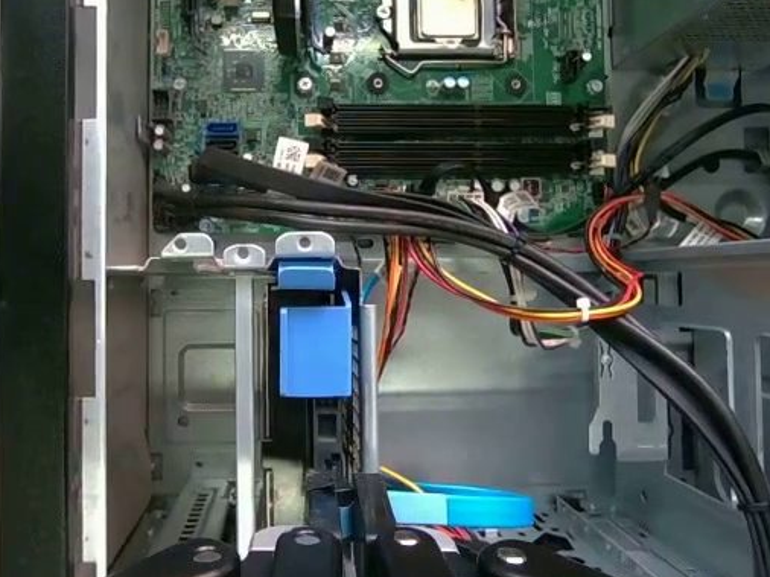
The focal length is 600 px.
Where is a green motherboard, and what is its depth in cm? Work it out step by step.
Location: (219, 66)
Endpoints: (153, 35), (605, 26)
Apparent size = √((605 - 153)² + (35 - 26)²) = 452 px
Actual size ≈ 24.6 cm
Distance from the camera = focal length · actual size / apparent size = 600 · 24.6 / 452 = 32.7 cm
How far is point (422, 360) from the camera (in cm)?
33.3
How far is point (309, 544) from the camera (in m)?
0.111
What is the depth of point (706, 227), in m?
0.281
